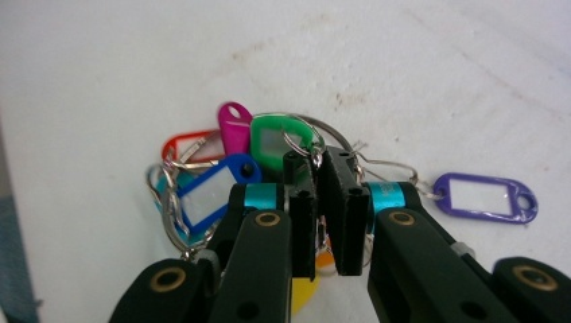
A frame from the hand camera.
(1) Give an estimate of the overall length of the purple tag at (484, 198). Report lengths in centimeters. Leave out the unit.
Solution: 4.7
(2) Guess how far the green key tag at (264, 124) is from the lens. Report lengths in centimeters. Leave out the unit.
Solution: 12.2
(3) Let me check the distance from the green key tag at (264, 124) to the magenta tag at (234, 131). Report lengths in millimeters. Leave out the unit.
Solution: 22
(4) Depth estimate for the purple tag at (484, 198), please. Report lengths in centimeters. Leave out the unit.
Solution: 14.1
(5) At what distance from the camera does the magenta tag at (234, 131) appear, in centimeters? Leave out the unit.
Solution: 13.8
